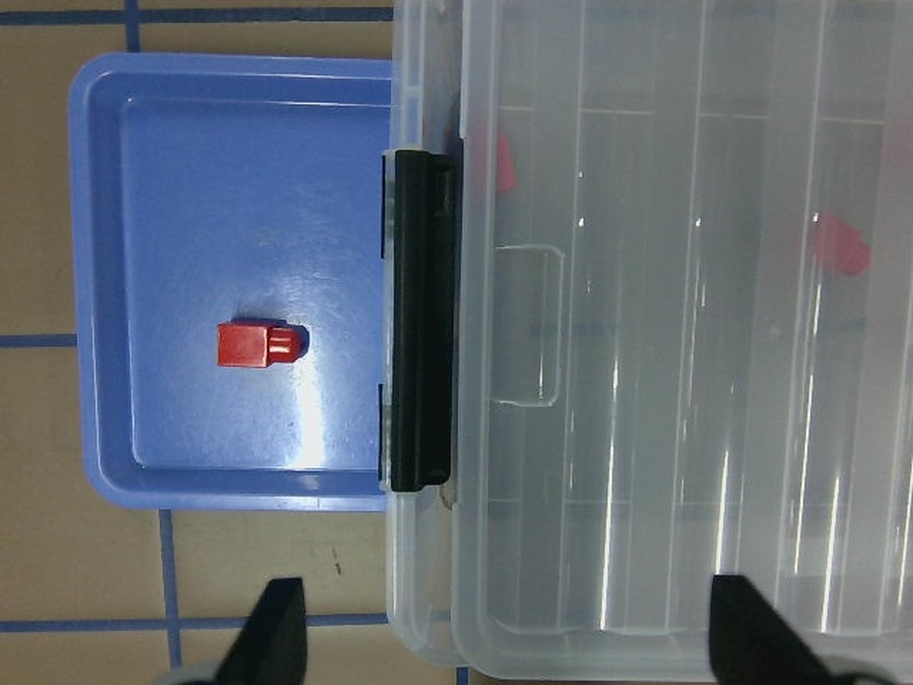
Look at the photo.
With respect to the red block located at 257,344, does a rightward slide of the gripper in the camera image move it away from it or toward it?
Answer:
Away from it
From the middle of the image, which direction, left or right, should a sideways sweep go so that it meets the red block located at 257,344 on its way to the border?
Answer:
Left
